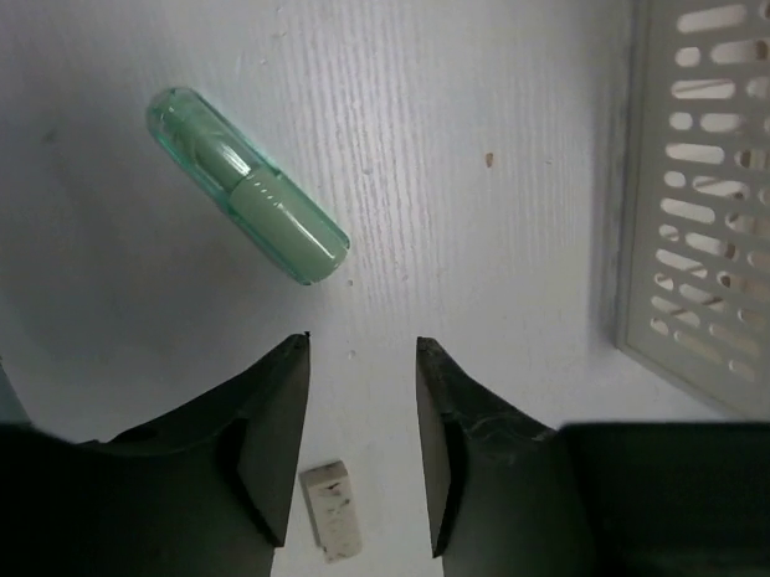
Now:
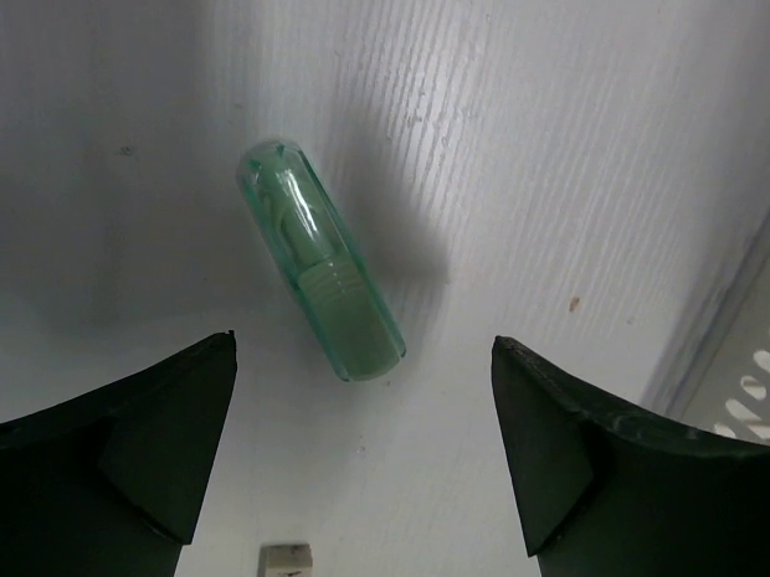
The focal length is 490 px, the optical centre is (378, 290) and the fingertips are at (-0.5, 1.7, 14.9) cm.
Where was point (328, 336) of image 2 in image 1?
[274, 245]
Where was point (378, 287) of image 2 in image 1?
[301, 185]
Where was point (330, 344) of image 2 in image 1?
[279, 252]
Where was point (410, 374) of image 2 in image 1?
[367, 267]
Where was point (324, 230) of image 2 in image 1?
[233, 149]
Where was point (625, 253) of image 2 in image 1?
[516, 98]
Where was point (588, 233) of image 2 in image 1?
[474, 89]
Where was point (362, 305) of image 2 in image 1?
[293, 208]
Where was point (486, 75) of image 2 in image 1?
out of view
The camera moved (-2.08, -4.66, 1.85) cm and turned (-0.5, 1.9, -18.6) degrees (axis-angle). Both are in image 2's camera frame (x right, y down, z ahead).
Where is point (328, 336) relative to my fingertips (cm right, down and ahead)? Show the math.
Match in image 1: (274, 245)
Lens distortion: small
With the camera's turn undone = (274, 245) rotated by (0.5, -1.9, 18.6) degrees = (278, 207)
Disparity in y = 207 - 336 = -129 px
Pixels from centre = 207 - 290 = -83 px
Depth = (focal length · move down - pixels from centre · move ahead) / disparity = (490 · (-4.66) - (-83) · 1.85) / (-129) = (-2283.4 - (-153.55)) / (-129) = -2129.85 / (-129) = 16.5 cm
Right of the camera = (x - centre x) · depth / focal length = (328 - 378) · 16.5 / 490 = -1.7 cm
Down from the camera = (y - centre y) · depth / focal length = (336 - 290) · 16.5 / 490 = 1.5 cm
Offset = (right, down, depth) - fingertips = (-1.7, 1.5, 16.5) - (-0.5, 1.7, 14.9) = (-1.2, -0.2, 1.6) cm
Between the fingers? maybe
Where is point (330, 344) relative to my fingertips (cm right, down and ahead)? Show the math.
Match in image 1: (279, 252)
Lens distortion: small
With the camera's turn undone = (279, 252) rotated by (0.5, -1.9, 18.6) degrees = (280, 215)
Disparity in y = 215 - 344 = -129 px
Pixels from centre = 215 - 290 = -75 px
Depth = (focal length · move down - pixels from centre · move ahead) / disparity = (490 · (-4.66) - (-75) · 1.85) / (-129) = (-2283.4 - (-138.75)) / (-129) = -2144.65 / (-129) = 16.6 cm
Right of the camera = (x - centre x) · depth / focal length = (330 - 378) · 16.6 / 490 = -1.6 cm
Down from the camera = (y - centre y) · depth / focal length = (344 - 290) · 16.6 / 490 = 1.8 cm
Offset = (right, down, depth) - fingertips = (-1.6, 1.8, 16.6) - (-0.5, 1.7, 14.9) = (-1.1, 0.1, 1.7) cm
Between the fingers? maybe
